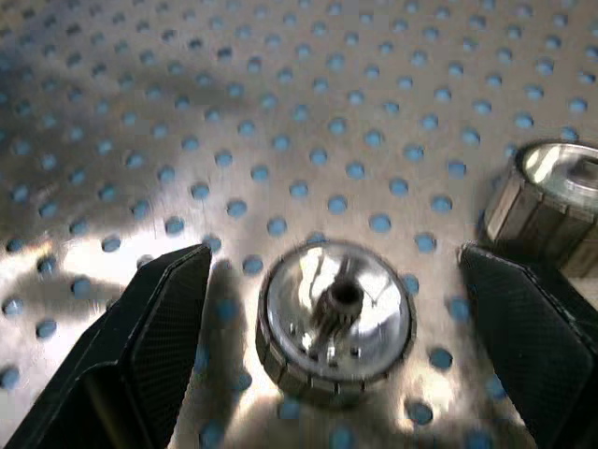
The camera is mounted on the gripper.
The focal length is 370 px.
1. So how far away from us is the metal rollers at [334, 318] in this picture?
approx. 8.4 cm
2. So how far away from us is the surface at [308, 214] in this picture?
approx. 12.1 cm
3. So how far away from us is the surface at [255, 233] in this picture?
approx. 11.9 cm
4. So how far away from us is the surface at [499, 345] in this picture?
approx. 8.1 cm
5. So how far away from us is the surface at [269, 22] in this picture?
approx. 16.6 cm
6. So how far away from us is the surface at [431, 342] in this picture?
approx. 10.0 cm
